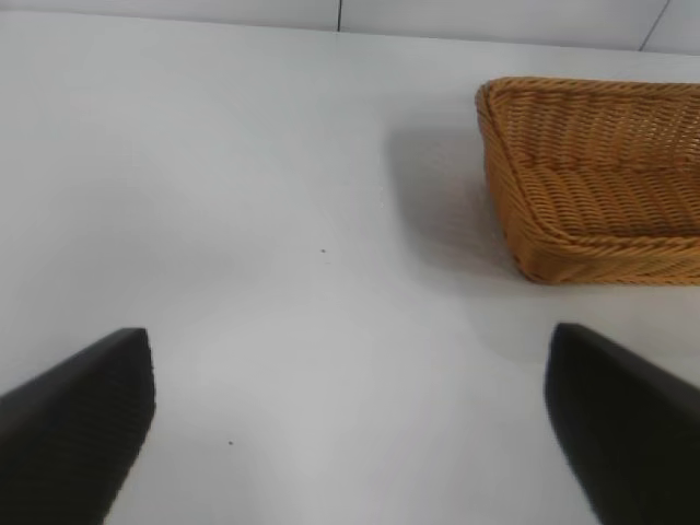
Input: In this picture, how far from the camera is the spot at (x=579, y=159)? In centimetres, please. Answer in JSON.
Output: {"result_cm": 53.6}
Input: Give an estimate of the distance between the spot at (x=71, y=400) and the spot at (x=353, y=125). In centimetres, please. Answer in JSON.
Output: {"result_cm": 49.3}
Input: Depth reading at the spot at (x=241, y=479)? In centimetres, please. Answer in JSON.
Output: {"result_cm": 32.9}
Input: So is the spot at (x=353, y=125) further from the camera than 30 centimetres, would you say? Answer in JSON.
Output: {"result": true}
